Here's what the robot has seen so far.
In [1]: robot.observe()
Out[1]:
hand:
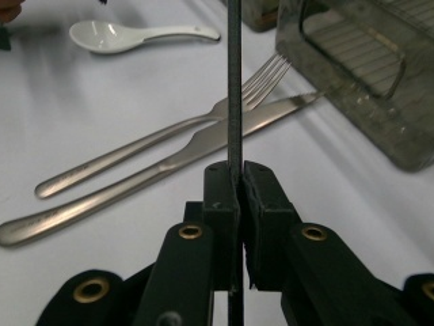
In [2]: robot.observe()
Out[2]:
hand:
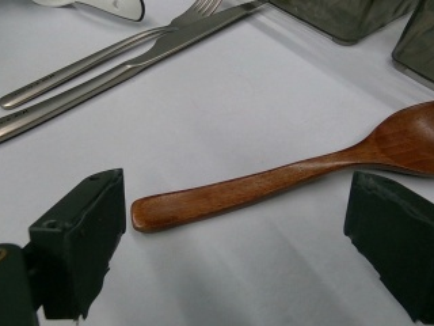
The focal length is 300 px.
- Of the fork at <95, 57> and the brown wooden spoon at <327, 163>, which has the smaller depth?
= brown wooden spoon
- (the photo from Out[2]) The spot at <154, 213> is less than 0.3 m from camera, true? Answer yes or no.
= Yes.
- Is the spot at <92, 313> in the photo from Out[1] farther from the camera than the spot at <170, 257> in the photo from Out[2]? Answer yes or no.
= No.
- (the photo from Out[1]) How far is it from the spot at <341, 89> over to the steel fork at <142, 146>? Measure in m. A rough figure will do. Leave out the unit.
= 0.14
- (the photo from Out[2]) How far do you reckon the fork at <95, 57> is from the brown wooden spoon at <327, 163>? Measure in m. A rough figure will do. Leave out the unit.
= 0.17
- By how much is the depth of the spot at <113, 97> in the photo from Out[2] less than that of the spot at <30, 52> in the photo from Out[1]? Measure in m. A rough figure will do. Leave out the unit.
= 0.11
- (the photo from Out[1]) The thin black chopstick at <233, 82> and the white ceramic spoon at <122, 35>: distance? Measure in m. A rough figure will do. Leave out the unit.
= 0.21
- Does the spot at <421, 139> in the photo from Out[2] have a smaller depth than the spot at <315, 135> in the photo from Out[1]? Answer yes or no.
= Yes.
